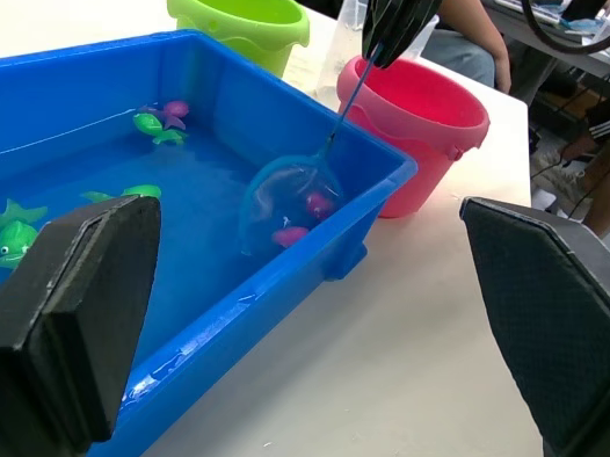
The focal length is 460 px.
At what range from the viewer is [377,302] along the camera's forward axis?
0.895 ft

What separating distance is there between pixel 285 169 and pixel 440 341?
135 millimetres

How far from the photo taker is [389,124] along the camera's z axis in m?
0.287

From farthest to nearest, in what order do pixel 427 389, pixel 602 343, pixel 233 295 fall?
pixel 427 389
pixel 233 295
pixel 602 343

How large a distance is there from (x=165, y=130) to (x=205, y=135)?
2.9cm

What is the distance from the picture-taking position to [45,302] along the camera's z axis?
0.057m

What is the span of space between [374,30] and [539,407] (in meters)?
0.237

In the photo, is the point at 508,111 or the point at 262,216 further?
the point at 508,111

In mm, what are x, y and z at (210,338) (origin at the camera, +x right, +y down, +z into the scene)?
(-30, 35, 144)

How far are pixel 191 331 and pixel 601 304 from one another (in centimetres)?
11.3

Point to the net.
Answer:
[290,196]

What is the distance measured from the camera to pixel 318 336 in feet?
0.783

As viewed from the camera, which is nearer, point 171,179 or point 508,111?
point 171,179

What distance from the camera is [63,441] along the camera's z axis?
62 millimetres

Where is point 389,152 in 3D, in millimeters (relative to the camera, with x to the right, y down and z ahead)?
(48, -43, 264)

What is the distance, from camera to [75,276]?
60mm

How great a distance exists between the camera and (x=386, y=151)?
0.866 ft

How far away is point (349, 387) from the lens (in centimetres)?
22.2
